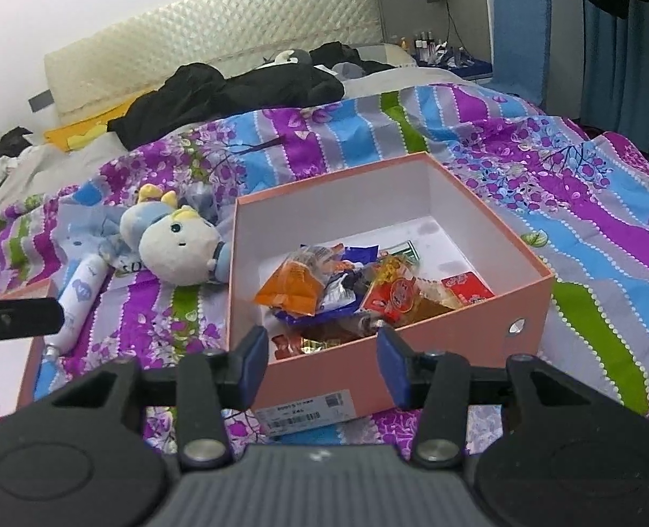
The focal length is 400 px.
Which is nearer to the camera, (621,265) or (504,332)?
(504,332)

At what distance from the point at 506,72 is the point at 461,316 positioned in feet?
5.840

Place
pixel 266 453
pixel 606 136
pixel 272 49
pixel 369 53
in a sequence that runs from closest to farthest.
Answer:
pixel 266 453
pixel 606 136
pixel 369 53
pixel 272 49

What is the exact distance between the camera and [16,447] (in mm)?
46

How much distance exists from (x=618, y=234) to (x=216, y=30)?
1931 millimetres

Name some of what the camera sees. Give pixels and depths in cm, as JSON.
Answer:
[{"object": "orange packet", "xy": [292, 287], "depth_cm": 46.4}, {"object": "pink cardboard box", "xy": [347, 372], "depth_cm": 33.7}]

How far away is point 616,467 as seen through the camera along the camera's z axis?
4.4cm

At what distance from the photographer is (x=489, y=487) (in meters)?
0.047

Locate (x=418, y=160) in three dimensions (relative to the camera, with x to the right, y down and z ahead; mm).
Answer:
(147, -160, 597)

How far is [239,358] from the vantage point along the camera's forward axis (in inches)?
3.86

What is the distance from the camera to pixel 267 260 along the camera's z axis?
0.645 m

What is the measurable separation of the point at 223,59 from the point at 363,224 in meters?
1.607

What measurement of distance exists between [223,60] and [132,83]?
0.498 metres

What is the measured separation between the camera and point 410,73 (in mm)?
1164

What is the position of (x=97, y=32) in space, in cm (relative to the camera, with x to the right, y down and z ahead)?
(-117.9, -117.8, 155.9)

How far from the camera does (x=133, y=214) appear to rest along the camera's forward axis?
2.021 feet

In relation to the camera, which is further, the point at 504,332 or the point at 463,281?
the point at 463,281

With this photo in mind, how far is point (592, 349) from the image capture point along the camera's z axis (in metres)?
0.374
